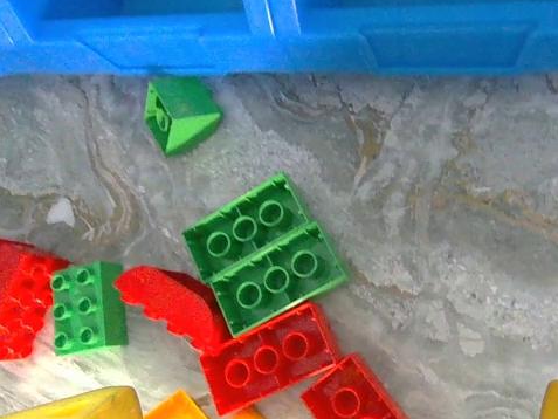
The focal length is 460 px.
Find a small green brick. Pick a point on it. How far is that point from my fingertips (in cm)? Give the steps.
Where the fingertips would meet: at (342, 406), depth ≈ 9.3 cm
Small green brick: at (87, 303), depth ≈ 24.9 cm
Forward = object depth - fingertip depth = 24.9 - 9.3 = 15.6 cm
Right of the fingertips ≈ -13.8 cm
Down from the fingertips ≈ 0.3 cm
Straight-line distance = √(forward² + right² + down²) = √(15.6² + (-13.8)² + 0.3²) = 20.8 cm
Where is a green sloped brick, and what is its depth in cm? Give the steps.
Location: (297, 268)
Opposite edges: (220, 305), (332, 249)
Apparent size = √((332 - 220)² + (305 - 249)²) = 125 px
Physical size ≈ 6.2 cm
Distance from the camera = focal length · physical size / apparent size = 460 · 6.2 / 125 = 22.8 cm
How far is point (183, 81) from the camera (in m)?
0.262
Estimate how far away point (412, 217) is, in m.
0.239
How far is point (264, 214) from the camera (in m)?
0.236
